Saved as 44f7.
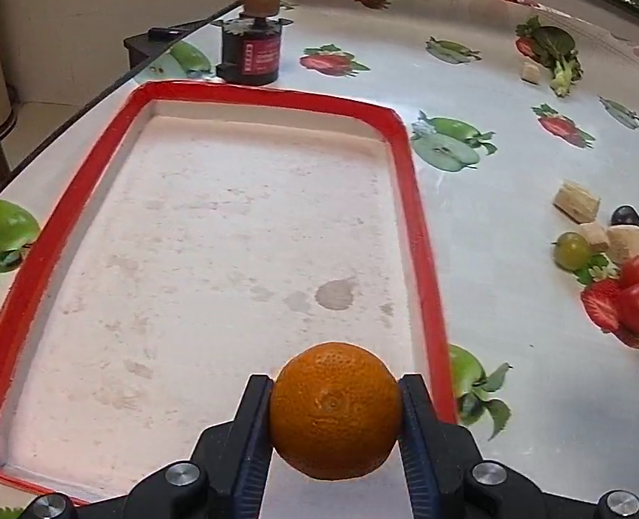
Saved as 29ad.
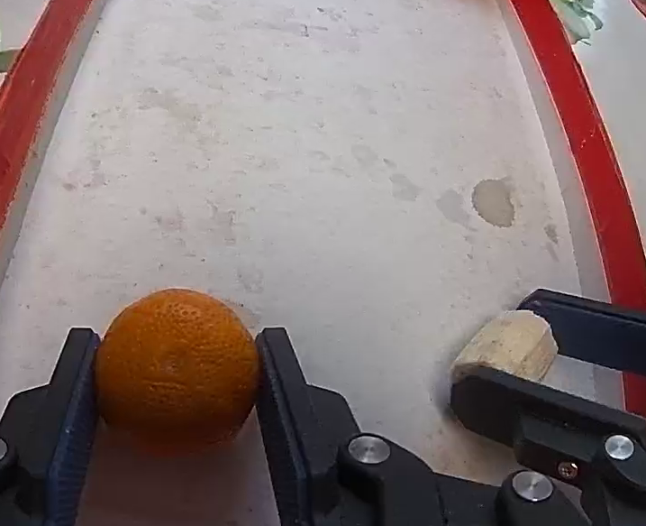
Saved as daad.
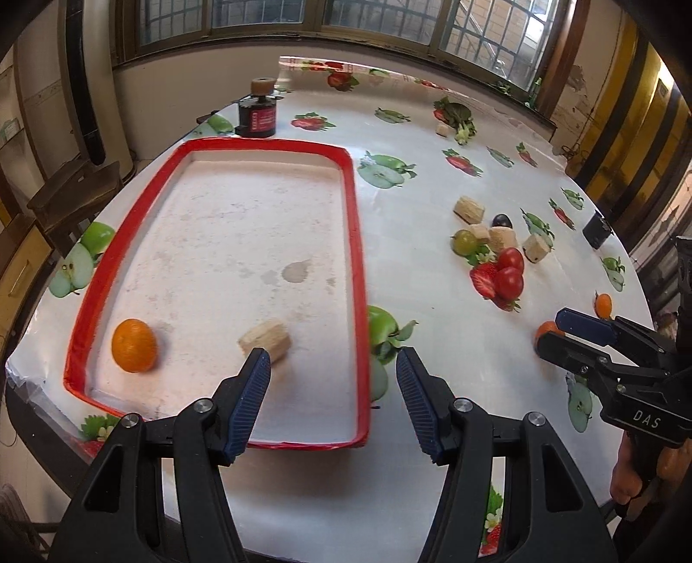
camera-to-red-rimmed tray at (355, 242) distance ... 21.0 cm
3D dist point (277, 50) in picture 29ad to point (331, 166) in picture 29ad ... 5.2 cm
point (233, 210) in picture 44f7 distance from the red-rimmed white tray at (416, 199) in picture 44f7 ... 11.3 cm
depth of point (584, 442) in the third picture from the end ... 19.8 cm
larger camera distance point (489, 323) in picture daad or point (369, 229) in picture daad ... point (369, 229) in picture daad
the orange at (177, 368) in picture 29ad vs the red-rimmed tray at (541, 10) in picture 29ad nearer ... the orange
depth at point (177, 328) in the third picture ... 16.7 cm
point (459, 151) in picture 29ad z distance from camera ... 20.4 cm
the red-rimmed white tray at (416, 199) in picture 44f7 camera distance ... 27.0 cm
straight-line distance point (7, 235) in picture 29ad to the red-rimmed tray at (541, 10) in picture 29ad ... 26.0 cm
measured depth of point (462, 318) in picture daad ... 21.0 cm
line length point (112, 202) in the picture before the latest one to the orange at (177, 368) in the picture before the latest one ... 6.3 cm
